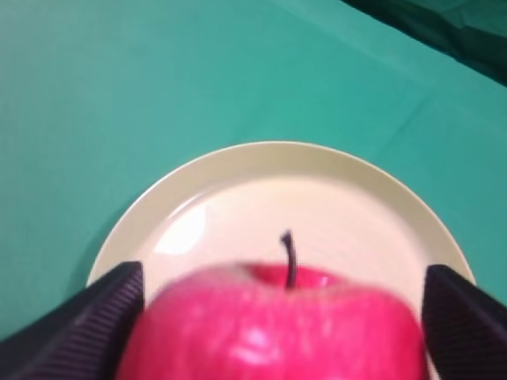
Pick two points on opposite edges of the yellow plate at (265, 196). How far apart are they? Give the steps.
Physical span: about 17.8 cm
Edge pixels: (123, 215), (449, 233)
Span in the image = sqrt((449 - 123)^2 + (233 - 215)^2) = 326 px
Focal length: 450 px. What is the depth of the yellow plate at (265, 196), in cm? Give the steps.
Distance from the camera = focal length * physical span / span in the image = 450 * 17.8 / 326 = 24.6 cm
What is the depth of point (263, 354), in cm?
8.2
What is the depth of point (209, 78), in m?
0.338
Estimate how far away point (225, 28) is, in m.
0.378
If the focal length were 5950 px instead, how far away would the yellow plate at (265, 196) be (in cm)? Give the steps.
Distance from the camera = focal length * physical span / span in the image = 5950 * 17.8 / 326 = 324.9 cm
